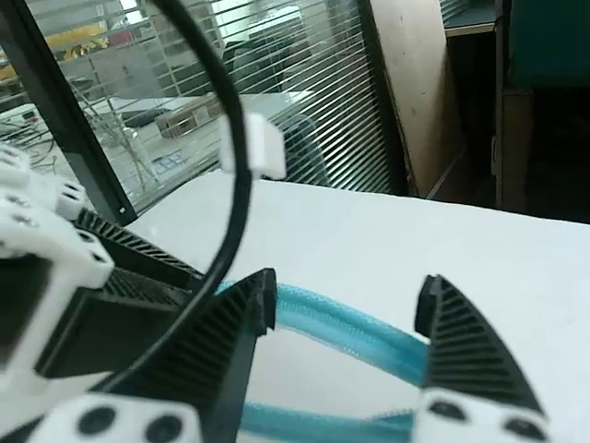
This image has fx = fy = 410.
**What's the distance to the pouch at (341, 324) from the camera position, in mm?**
I'd estimate 146 mm.

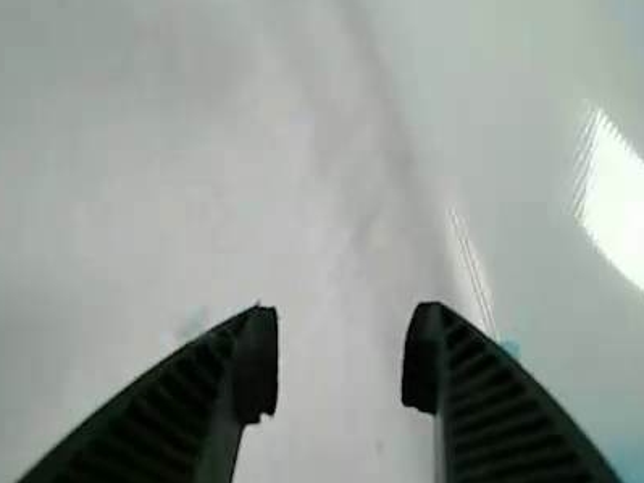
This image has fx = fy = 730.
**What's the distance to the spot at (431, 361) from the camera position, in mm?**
I'd estimate 119 mm.

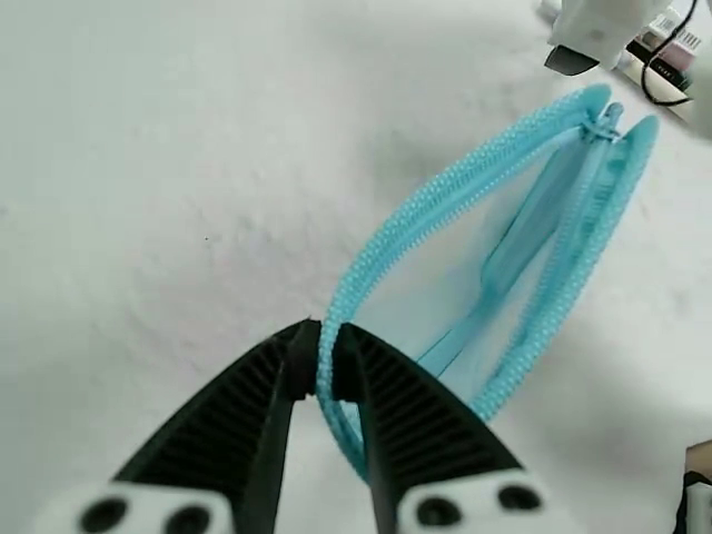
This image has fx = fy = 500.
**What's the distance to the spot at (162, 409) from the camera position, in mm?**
I'd estimate 312 mm.

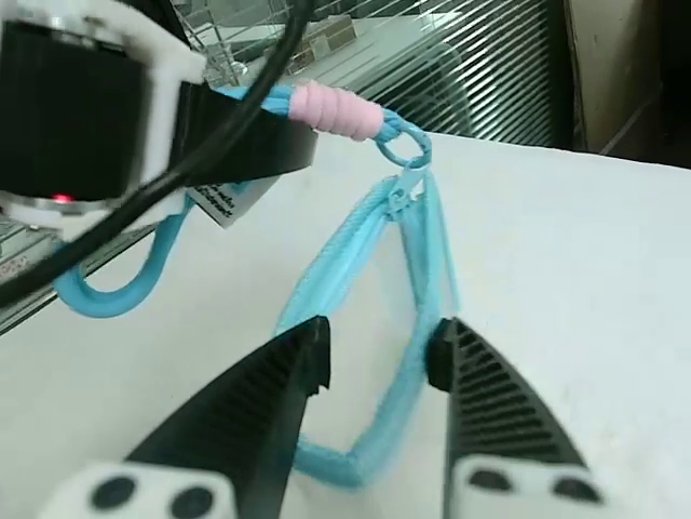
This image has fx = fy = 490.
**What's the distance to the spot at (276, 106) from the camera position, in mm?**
I'd estimate 165 mm.

